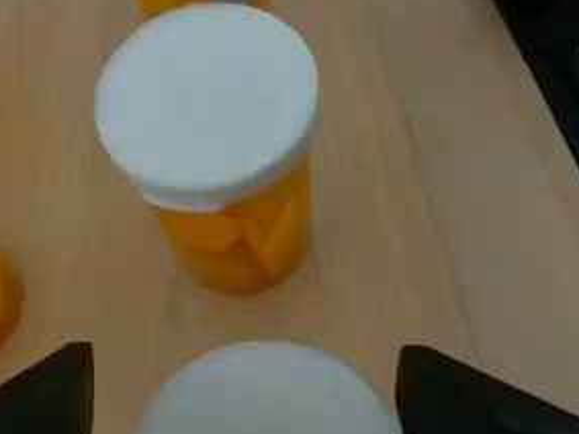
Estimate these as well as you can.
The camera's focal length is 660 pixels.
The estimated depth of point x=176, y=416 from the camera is 9.0 centimetres.
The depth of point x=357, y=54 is 22.9 centimetres.
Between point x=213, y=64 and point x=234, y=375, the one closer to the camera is point x=234, y=375.
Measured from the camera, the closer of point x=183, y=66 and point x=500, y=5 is point x=183, y=66.
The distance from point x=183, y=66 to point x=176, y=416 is 7.7 centimetres.
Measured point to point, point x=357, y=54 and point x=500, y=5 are 8.8 centimetres apart.
